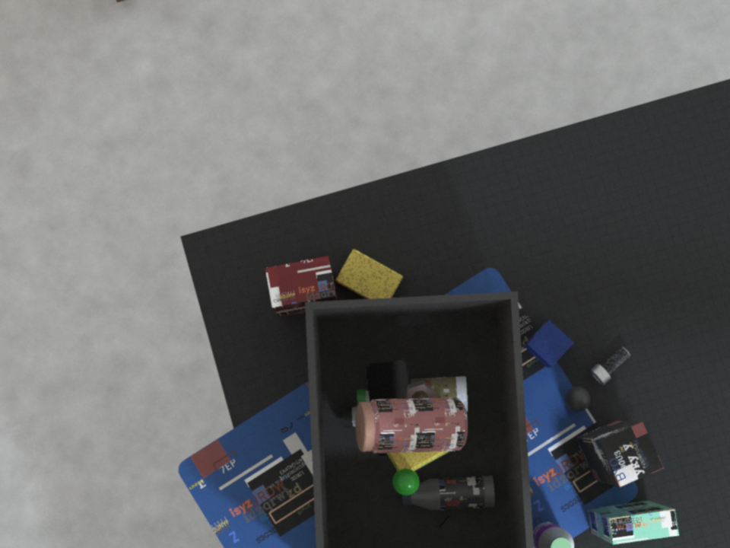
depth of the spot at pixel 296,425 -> Estimated at 6.6 feet.
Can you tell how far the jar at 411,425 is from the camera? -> It's about 5.9 feet away.
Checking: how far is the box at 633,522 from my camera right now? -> It's roughly 6.0 feet from the lens.
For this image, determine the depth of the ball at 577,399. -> The ball at 577,399 sits about 6.5 feet away.
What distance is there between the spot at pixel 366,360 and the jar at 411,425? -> The distance is about 0.8 feet.
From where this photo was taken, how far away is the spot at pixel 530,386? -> About 6.6 feet.
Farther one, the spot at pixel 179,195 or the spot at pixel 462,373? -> The spot at pixel 179,195 is deeper.
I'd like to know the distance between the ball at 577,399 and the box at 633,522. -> Looks like 0.8 feet.
